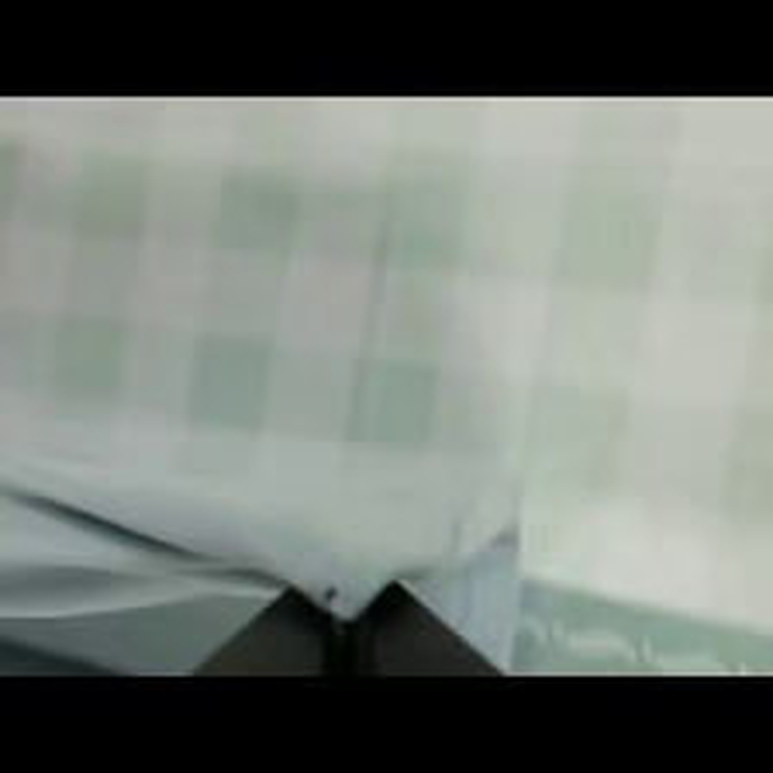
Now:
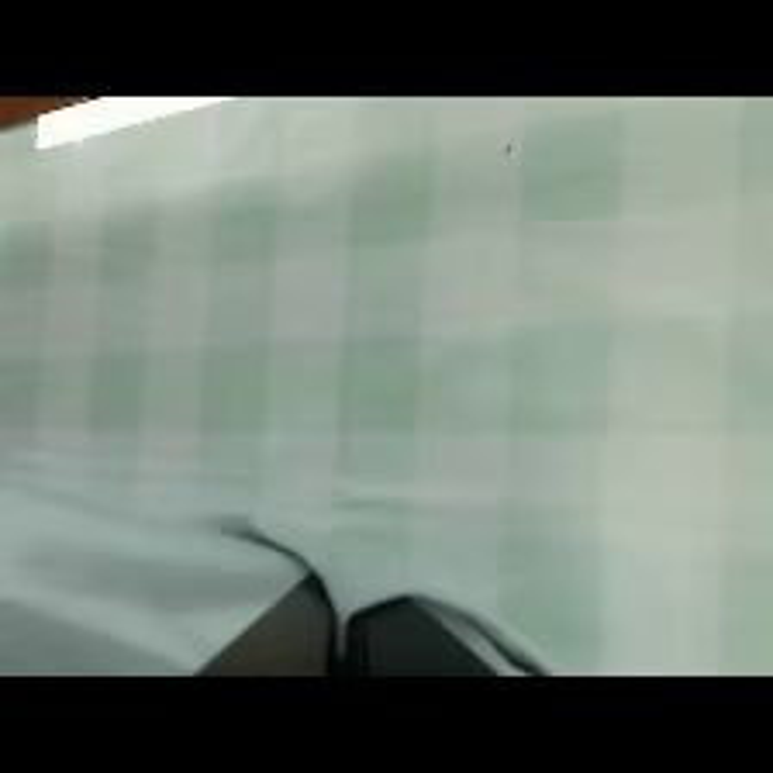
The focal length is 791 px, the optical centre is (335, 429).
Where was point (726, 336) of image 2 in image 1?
out of view
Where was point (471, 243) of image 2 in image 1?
out of view
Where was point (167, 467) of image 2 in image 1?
[163, 133]
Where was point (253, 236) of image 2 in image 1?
out of view
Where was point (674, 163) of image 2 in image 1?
out of view
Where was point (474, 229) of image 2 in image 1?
out of view
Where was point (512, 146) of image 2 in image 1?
out of view
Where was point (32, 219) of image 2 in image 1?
out of view
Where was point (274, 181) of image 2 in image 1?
out of view
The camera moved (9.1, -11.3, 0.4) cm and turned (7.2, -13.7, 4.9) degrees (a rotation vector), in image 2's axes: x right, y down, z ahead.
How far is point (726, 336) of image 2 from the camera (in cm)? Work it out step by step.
Same point in image 1: out of view, so can't triangulate
Depth: about 29.0 cm
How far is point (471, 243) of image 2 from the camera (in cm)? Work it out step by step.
Same point in image 1: out of view, so can't triangulate
Depth: about 34.3 cm
